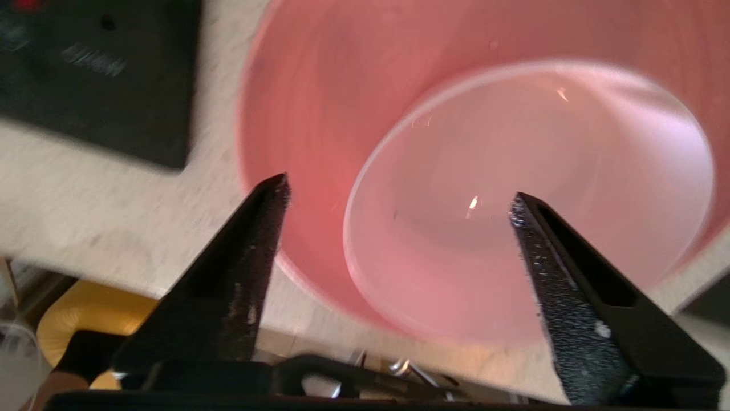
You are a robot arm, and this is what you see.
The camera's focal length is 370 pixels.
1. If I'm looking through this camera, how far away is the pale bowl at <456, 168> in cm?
approximately 18.0cm
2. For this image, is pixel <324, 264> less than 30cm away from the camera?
yes
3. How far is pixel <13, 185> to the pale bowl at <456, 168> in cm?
approximately 23.7cm
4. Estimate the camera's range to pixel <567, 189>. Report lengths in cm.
approximately 18.1cm
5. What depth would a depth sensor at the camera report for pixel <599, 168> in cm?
approximately 17.2cm
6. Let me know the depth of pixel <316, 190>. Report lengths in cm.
approximately 18.6cm
